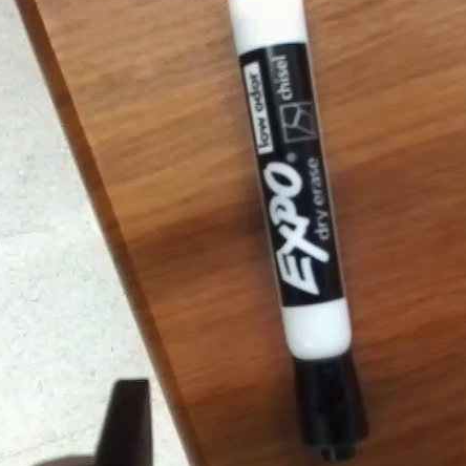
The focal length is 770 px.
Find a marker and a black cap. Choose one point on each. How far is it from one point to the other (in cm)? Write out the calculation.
Marker: pixel (273, 62), depth ~ 17.8 cm
Black cap: pixel (334, 421), depth ~ 19.2 cm
Gap across the image ~ 8.7 cm
Depth gap = 19.2 - 17.8 = 1.4 cm
Distance = sqrt(gap across the image**2 + depth gap**2) = sqrt(8.7**2 + 1.4**2) = 8.8 cm
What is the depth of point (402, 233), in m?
0.198
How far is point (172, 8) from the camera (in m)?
0.195
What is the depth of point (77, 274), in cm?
95.0
